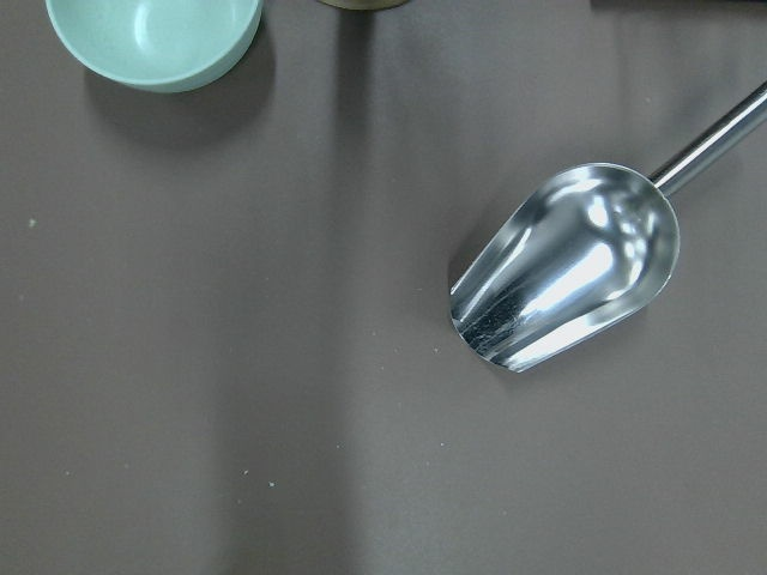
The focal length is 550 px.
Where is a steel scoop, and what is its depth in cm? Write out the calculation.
Location: (563, 270)
Opposite edges: (589, 164), (657, 295)
Size in the image = sqrt((657 - 589)^2 + (295 - 164)^2) = 148 px
Physical size: about 9.0 cm
Distance from the camera = focal length * physical size / size in the image = 550 * 9.0 / 148 = 33.4 cm
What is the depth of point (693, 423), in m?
0.37
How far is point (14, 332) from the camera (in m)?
0.38
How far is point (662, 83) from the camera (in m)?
0.38
